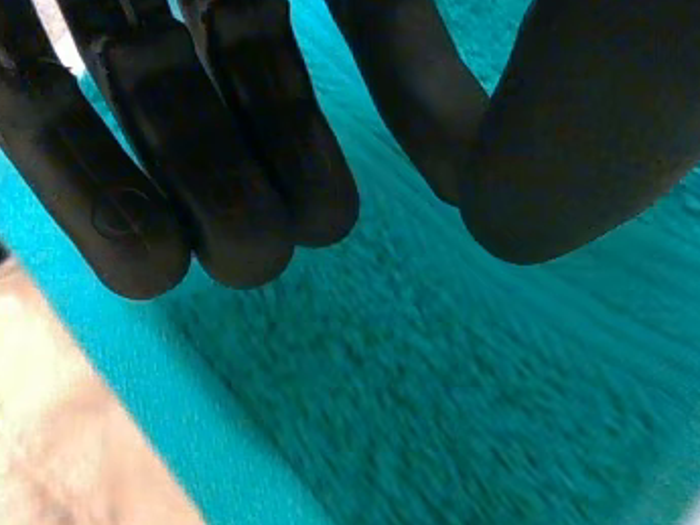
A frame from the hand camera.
Q1. Let me know the depth of the towel at column 532, row 451. Say it as you would aloud.
A1. Twelve centimetres

Q2. Could you tell me how far apart pixel column 291, row 349 and pixel column 567, row 444 really are? Say it as you would aloud.
A2. Five centimetres

Q3. So how far away from us is pixel column 147, row 104 in this picture? Say it as you would aloud.
A3. Twelve centimetres

Q4. How much distance separates the camera from pixel column 567, row 444? Say it as you would aloud.
A4. Twelve centimetres

Q5. Distance from camera: which is greater, pixel column 181, row 463 or pixel column 329, row 55?
A5. Pixel column 329, row 55

Q6. Estimate the distance that separates pixel column 418, row 477 and the towel at column 532, row 451. Say it as you would aloud.
A6. Two centimetres

Q7. Please tell me the depth of pixel column 335, row 487 as seen from the camera. Say it as you would aloud.
A7. Thirteen centimetres

